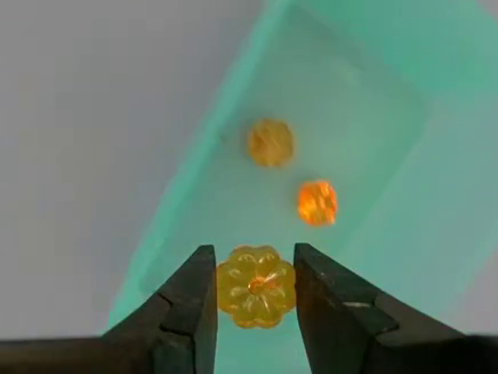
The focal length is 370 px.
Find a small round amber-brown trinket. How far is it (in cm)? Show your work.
Location: (271, 143)
Endpoints: (247, 142), (294, 142)
Span in pixels = 294 - 247 = 47 px
True span ~ 2.2 cm
Distance = focal length * true span / span in pixels = 370 * 2.2 / 47 = 17.3 cm
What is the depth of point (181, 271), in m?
0.086
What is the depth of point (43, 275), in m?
0.188
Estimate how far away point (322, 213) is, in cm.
19.1
